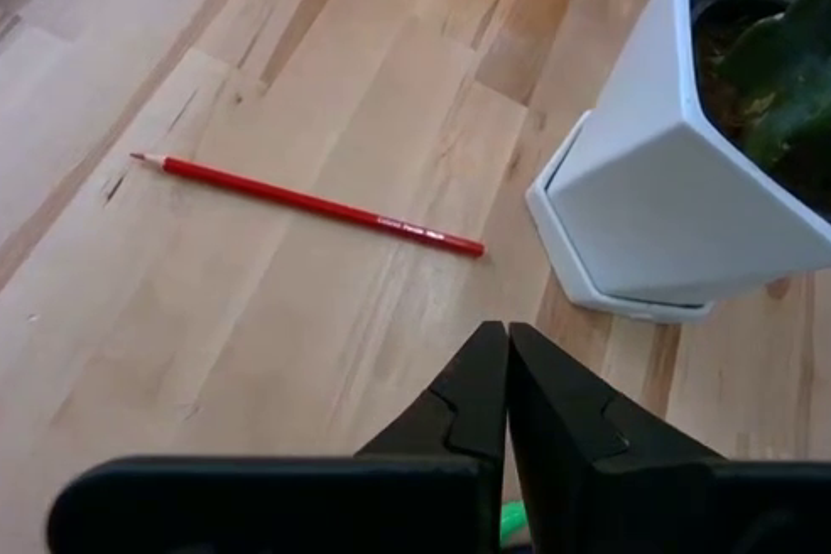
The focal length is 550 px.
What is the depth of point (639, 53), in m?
0.226
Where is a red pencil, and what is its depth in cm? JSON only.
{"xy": [169, 164], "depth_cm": 25.3}
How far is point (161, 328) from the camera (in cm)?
23.2
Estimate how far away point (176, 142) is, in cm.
26.0
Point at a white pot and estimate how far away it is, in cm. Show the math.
Location: (673, 227)
Edge pixels: (649, 5), (783, 274)
Apparent size = √((783 - 649)² + (274 - 5)²) = 301 px
True size ≈ 11.9 cm
Distance = focal length · true size / apparent size = 550 · 11.9 / 301 = 21.7 cm
